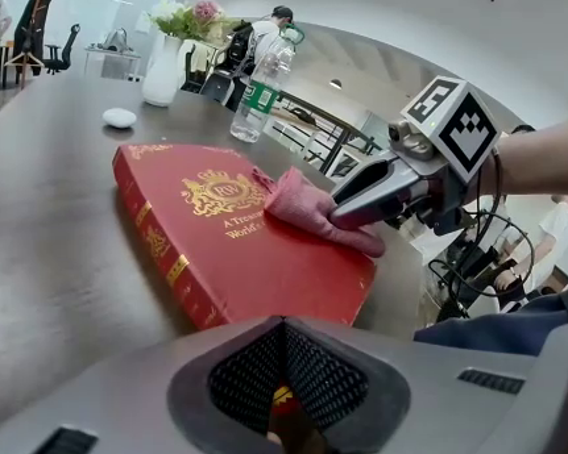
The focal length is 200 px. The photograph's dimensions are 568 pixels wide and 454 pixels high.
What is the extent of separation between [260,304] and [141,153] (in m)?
0.194

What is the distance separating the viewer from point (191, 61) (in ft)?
7.585

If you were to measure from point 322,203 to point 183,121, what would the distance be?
18.48 inches

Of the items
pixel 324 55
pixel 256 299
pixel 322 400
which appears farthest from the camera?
pixel 324 55

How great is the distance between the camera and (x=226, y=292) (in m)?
0.115

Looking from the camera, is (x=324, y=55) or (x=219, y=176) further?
(x=324, y=55)

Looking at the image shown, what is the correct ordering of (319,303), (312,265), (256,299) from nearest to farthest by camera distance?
(256,299) < (319,303) < (312,265)

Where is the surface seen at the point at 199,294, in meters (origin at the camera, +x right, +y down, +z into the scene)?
(-0.049, 0.040, 0.109)

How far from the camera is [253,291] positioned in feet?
0.412

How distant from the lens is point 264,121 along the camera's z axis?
1.695 ft

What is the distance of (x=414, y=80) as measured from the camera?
349.6 centimetres

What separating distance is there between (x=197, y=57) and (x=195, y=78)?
38.5 centimetres

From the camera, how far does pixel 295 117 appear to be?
6.914 ft

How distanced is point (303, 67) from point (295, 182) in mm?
5604

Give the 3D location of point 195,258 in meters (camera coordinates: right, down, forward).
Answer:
(-0.058, 0.021, 0.123)

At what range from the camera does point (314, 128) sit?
232.9 centimetres

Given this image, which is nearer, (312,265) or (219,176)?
(312,265)

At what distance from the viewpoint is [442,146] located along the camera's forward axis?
132mm

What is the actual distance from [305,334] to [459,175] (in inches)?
7.28

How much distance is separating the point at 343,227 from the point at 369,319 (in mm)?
120

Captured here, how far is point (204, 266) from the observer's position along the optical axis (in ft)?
0.403

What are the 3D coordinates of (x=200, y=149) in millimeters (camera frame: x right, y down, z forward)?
(-112, -104, 244)
